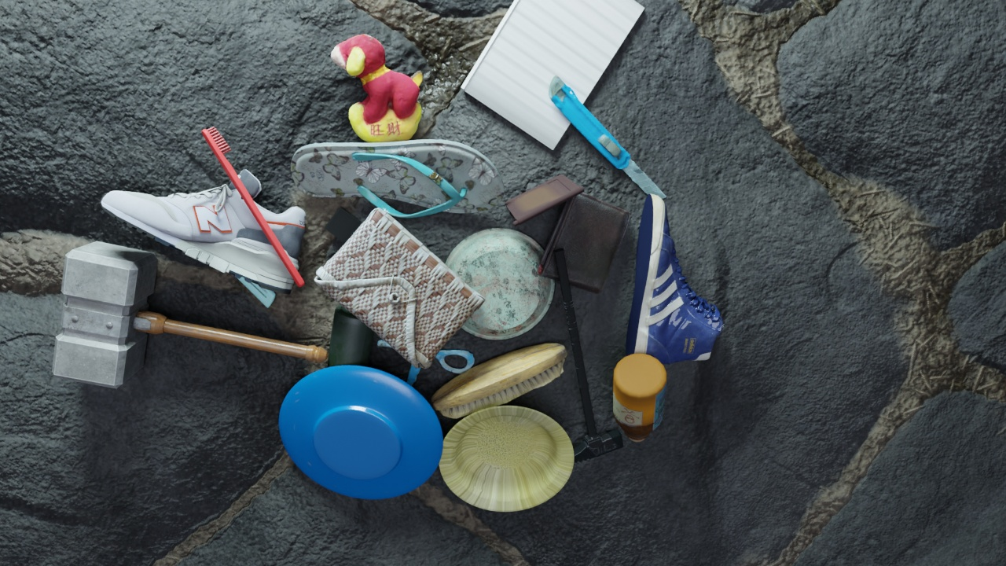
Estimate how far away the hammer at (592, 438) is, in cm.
96.2
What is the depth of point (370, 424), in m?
0.952
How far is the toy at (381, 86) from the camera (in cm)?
88.3
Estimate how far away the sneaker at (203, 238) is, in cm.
88.9
